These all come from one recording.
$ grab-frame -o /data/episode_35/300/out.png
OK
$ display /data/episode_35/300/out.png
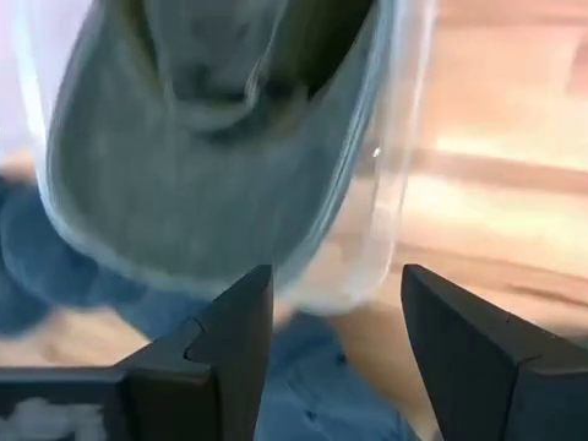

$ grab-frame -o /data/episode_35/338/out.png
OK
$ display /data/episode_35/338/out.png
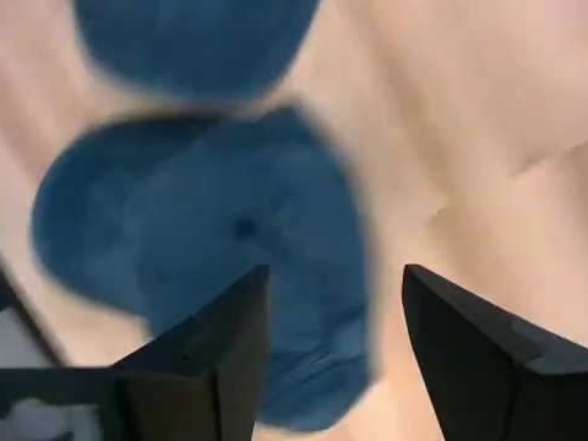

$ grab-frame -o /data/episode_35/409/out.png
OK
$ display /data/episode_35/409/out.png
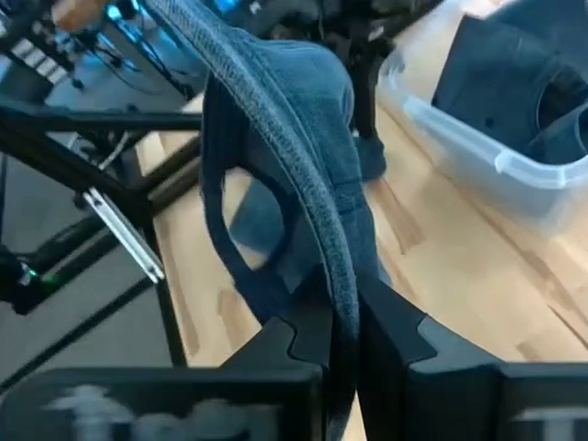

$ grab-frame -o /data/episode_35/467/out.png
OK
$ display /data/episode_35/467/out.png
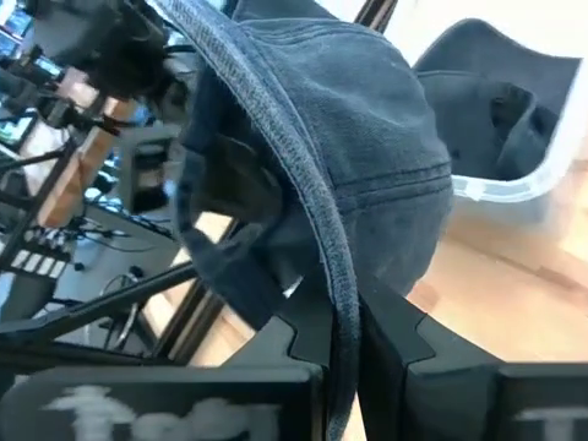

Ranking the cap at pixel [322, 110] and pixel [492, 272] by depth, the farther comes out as pixel [492, 272].
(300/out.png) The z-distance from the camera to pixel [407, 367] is 335 mm.
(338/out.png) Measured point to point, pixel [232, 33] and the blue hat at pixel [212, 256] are 137 mm apart.
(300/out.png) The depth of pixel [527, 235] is 266 mm.
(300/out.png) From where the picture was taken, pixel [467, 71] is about 249 mm away.
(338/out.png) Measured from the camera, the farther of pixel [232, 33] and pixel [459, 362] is pixel [232, 33].
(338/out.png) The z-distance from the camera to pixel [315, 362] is 274 mm.
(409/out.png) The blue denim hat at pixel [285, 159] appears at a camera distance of 78 mm.
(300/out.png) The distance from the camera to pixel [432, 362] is 88 mm.
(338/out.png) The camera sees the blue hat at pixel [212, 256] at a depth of 258 mm.
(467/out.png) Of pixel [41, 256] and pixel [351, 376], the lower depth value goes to pixel [351, 376].
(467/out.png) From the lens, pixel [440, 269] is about 415 mm away.
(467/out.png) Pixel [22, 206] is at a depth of 1577 mm.
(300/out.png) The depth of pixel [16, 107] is 414 mm.
